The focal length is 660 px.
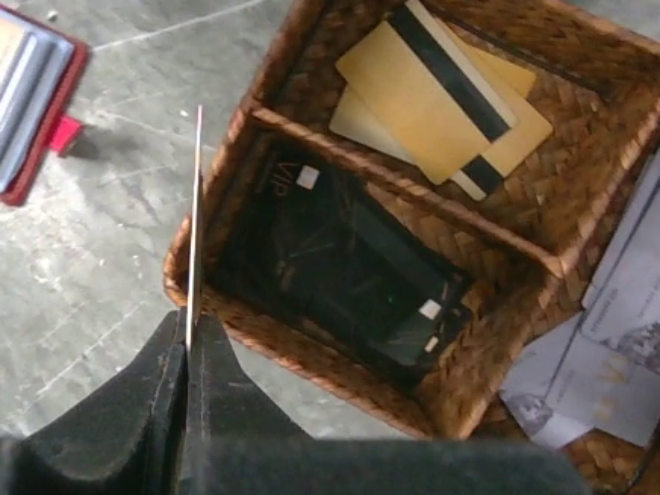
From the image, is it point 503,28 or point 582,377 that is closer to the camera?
point 503,28

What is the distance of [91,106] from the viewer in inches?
14.30

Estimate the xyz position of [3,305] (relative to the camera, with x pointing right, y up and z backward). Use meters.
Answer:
(-0.196, -0.035, -0.368)

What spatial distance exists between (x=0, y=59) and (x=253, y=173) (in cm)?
15.6

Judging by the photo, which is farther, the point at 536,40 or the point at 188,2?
the point at 188,2

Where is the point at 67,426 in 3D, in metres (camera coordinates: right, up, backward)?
(-0.034, -0.023, -0.080)

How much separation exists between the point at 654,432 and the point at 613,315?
0.064 meters

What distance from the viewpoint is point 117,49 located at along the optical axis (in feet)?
1.187

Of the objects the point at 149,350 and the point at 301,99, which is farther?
the point at 301,99

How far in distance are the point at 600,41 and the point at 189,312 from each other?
0.242 metres

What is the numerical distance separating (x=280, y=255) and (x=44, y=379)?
16.1 cm

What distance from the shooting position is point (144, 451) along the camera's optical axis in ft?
0.236

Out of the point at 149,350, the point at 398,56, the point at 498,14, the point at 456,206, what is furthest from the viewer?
the point at 398,56

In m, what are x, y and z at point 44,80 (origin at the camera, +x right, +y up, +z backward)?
(-0.161, 0.094, -0.349)

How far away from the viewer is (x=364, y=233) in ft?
1.191

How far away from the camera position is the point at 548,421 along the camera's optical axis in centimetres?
37.1

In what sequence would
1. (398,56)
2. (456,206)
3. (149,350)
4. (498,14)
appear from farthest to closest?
(398,56)
(498,14)
(456,206)
(149,350)

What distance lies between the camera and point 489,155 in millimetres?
361

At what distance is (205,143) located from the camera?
366 millimetres

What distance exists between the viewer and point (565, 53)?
341 millimetres

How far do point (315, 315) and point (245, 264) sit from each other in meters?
0.048

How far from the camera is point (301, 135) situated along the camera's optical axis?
11.33 inches

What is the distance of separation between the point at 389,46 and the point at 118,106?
154 mm
